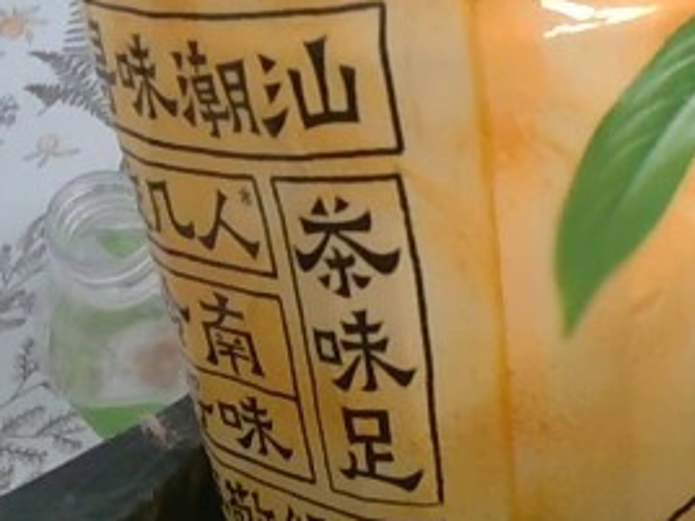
(1) How much distance separates the camera from the spot at pixel 509,226 in cm? Don't use digits.
Solution: seven centimetres
(2) what is distance of the spot at pixel 519,174 to the camera
I need it in cm. Don't use digits.
Solution: seven centimetres
(3) Can you tell how far the spot at pixel 330,123 is from the camera in cm? Don't use digits.
Solution: seven centimetres
(4) What distance separates the spot at pixel 42,421 from the camera in cm? Don't use digits.
Solution: forty-one centimetres
(5) Guess how far the spot at pixel 693,421 is from the lens. I need it in cm. Don't use digits.
Solution: eight centimetres
